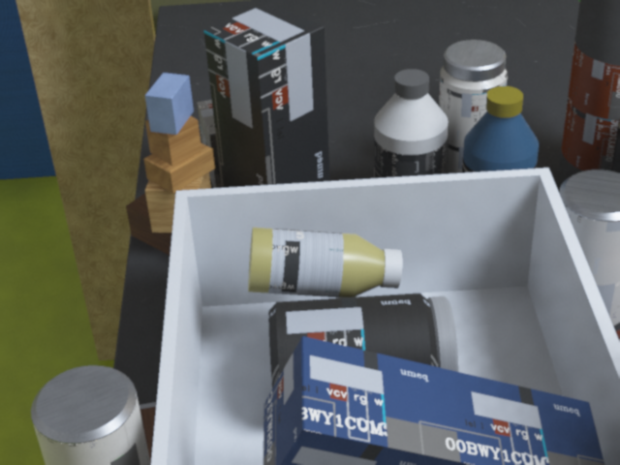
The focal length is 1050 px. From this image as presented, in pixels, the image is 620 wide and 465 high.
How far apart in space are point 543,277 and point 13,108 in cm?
191.4

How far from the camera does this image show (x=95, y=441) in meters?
0.640

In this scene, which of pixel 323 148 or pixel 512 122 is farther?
pixel 323 148

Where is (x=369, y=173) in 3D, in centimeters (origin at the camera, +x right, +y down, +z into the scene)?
(6.0, -5.9, 106.1)

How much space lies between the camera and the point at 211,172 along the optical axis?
1.043m

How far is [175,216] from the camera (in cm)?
81.4

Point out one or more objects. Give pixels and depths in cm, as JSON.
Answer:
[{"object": "block", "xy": [170, 104], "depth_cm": 86.0}, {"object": "cube", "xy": [175, 143], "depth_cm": 88.9}]

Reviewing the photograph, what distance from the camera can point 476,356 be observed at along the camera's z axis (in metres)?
0.844

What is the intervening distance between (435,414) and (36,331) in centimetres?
168.6

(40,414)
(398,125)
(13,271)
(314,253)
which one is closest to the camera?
(40,414)

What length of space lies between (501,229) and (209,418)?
11.19 inches

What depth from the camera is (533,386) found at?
0.816 metres

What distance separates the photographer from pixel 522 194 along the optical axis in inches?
33.40

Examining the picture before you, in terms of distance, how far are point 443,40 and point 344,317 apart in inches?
24.27

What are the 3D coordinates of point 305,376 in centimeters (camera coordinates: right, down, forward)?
(-0.3, 8.3, 60.5)

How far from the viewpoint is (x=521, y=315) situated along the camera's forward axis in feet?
2.888

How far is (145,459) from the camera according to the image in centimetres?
69.1

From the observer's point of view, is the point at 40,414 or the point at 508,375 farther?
the point at 508,375
